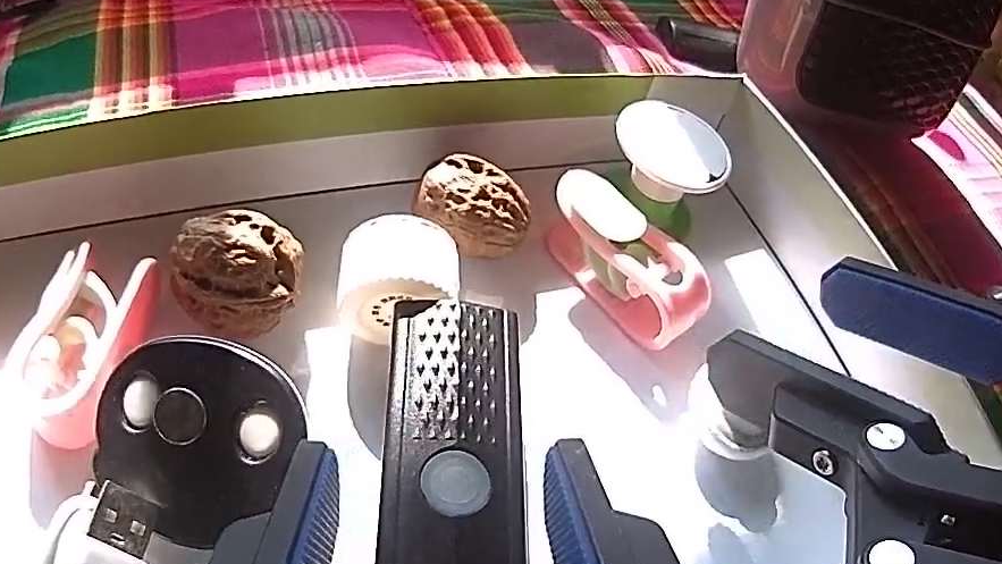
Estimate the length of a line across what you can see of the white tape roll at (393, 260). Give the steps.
True size ≈ 2.6 cm
Opposite edges: (339, 279), (459, 279)
Size in the image = 459 − 339 = 120 px
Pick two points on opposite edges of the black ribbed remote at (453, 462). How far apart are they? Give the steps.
True size ≈ 2.6 cm
Opposite edges: (382, 460), (522, 464)
Size in the image = √((522 − 382)² + (464 − 460)²) = 140 px
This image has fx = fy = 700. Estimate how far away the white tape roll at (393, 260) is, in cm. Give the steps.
Depth = focal length × true size ÷ size in the image = 700 × 2.6 ÷ 120 = 15.2 cm
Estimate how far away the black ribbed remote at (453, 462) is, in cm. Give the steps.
Depth = focal length × true size ÷ size in the image = 700 × 2.6 ÷ 140 = 13.0 cm
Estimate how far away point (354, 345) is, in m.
0.165
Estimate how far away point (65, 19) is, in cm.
24.2
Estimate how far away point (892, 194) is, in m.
0.246
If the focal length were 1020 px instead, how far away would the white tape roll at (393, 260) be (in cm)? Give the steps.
Depth = focal length × true size ÷ size in the image = 1020 × 2.6 ÷ 120 = 22.1 cm
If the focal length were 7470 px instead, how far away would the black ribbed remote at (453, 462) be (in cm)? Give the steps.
Depth = focal length × true size ÷ size in the image = 7470 × 2.6 ÷ 140 = 138.7 cm
